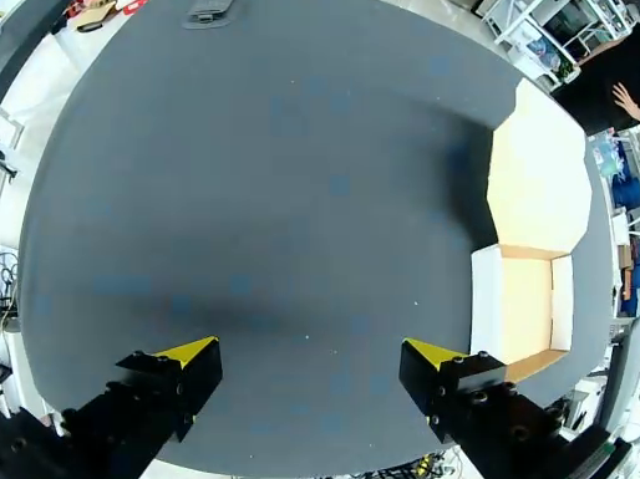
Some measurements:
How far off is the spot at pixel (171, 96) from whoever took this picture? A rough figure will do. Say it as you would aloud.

Two hundred eighteen millimetres

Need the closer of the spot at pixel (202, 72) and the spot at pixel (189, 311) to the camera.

The spot at pixel (189, 311)

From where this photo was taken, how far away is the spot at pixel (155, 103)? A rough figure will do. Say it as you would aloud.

Two hundred fourteen millimetres

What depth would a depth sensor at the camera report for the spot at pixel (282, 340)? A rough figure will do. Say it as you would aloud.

Two hundred one millimetres

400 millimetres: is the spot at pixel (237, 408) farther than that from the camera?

No

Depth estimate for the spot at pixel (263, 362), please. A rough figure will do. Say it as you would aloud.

One hundred ninety-five millimetres

